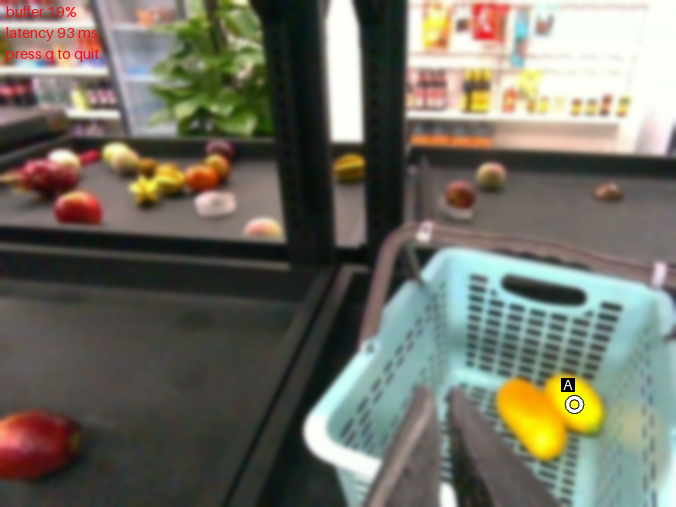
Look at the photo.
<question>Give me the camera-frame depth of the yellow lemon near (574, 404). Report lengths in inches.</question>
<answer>About 23.7 inches from the camera.</answer>
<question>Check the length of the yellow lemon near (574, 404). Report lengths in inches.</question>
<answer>Around 3.3 inches long.</answer>
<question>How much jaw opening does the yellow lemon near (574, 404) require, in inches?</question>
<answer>That'd be about 2.1 inches.</answer>
